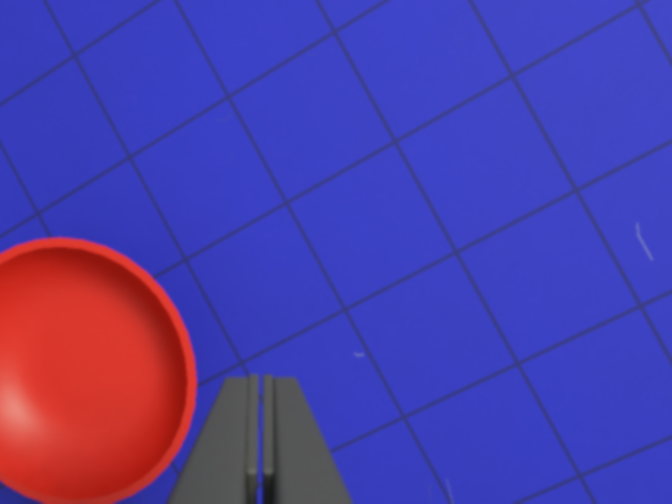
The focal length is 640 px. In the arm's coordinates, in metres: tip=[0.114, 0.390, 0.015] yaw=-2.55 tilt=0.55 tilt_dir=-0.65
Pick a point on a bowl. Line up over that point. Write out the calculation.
Bowl: pixel (69, 372)
Where the gripper would land: (320, 303)
Error right in the picture ≈ -0.092 m
Error up in the picture ≈ -0.030 m
Picture right, in the arm's axes = (cos(yaw), sin(yaw)) = (cos(-2.55), sin(-2.55)) = (-0.830, -0.558)
Picture up, in the arm's axes = (-sin(yaw), cos(yaw)) = (0.558, -0.830)
Move = error right · picture right + error up · picture up = -0.092 · (-0.830, -0.558) + (-0.030) · (0.558, -0.830) = (0.060, 0.076) m
Goal = tip + move = (0.114, 0.390) + (0.060, 0.076) = (0.174, 0.466) m
Distance to move = √(0.060² + 0.076²) = 0.097 m
Lined up before the move (within 0.02 m)? 0.097 ≥ 0.02, so no
